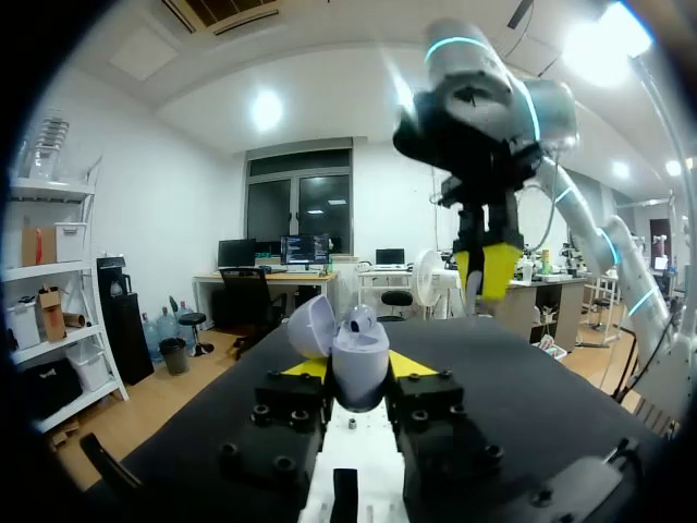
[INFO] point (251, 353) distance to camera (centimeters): 45.6
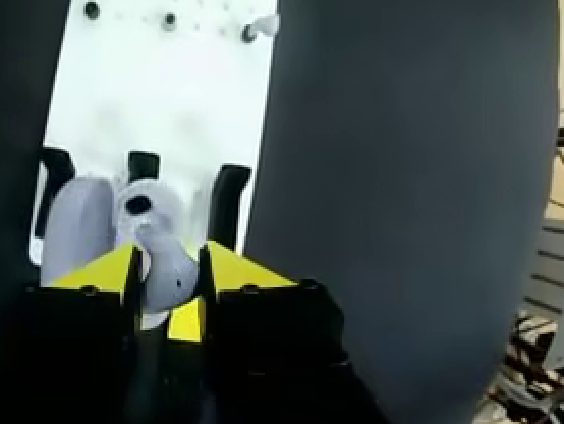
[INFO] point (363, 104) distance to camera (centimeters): 34.0
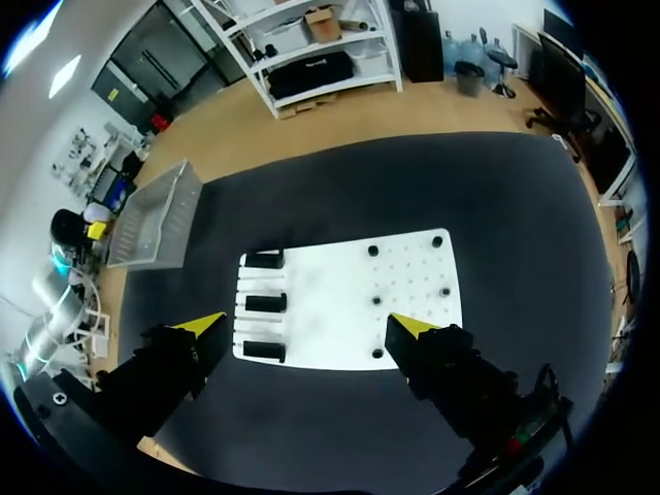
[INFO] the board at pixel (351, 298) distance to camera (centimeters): 25.0
